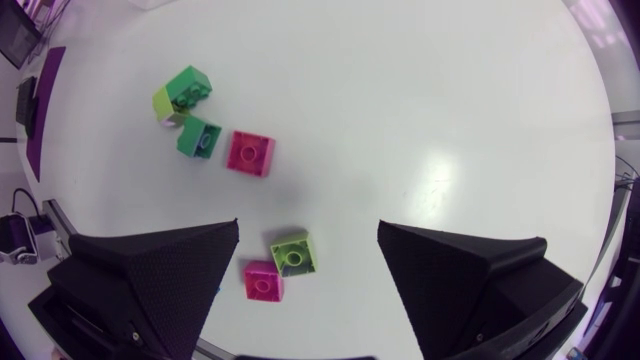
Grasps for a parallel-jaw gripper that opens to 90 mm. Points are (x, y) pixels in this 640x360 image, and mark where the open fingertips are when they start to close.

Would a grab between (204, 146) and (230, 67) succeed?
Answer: No

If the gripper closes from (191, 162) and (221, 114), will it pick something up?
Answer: Yes

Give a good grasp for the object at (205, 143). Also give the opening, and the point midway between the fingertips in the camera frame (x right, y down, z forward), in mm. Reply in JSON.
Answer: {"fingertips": [[190, 165], [220, 109]], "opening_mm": 59, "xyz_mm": [-96, -28, 189]}

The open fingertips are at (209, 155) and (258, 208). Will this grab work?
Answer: No

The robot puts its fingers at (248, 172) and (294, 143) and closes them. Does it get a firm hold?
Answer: No

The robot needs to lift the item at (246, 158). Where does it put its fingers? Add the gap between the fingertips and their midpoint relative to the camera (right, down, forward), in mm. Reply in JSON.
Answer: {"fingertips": [[226, 147], [285, 161]], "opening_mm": 54, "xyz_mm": [-47, -12, 188]}

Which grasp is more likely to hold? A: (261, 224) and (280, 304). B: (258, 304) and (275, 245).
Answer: A

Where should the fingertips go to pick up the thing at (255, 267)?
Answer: [[239, 271], [326, 244]]

